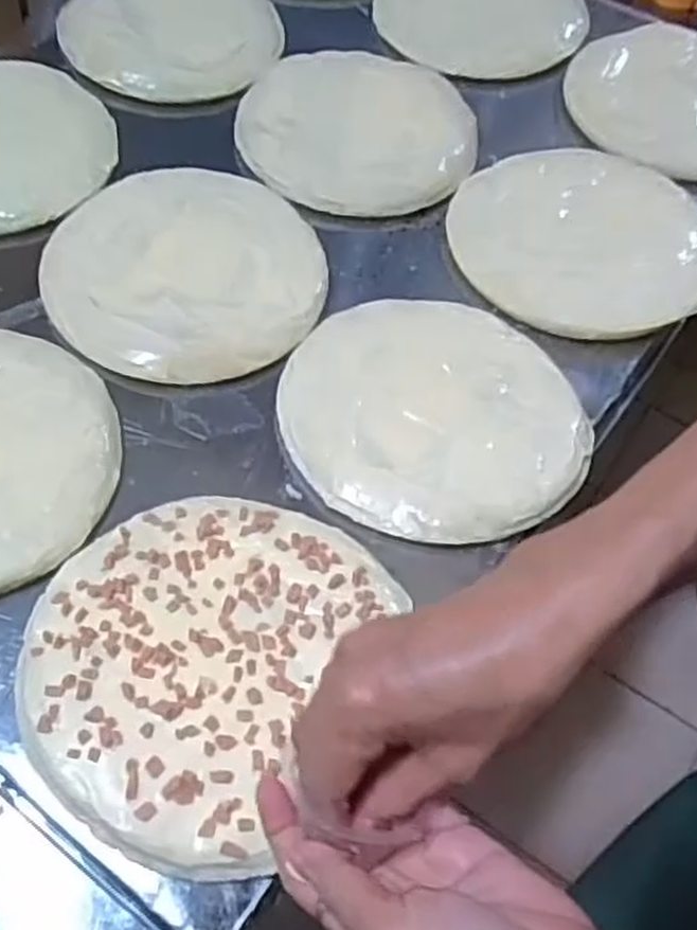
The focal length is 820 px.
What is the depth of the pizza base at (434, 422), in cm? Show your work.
Opposite edges: (277, 426), (592, 426)
Real span ≈ 20.7 cm
Span in pixels = 592 - 277 = 315 px
Distance = focal length · real span / span in pixels = 820 · 20.7 / 315 = 53.9 cm
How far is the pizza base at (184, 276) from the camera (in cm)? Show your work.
Opposite edges: (38, 276), (328, 276)
Real span ≈ 21.4 cm
Span in pixels = 328 - 38 = 290 px
Distance = focal length · real span / span in pixels = 820 · 21.4 / 290 = 60.5 cm
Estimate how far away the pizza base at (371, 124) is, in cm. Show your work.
Opposite edges: (234, 135), (478, 135)
Real span ≈ 21.0 cm
Span in pixels = 478 - 234 = 244 px
Distance = focal length · real span / span in pixels = 820 · 21.0 / 244 = 70.6 cm
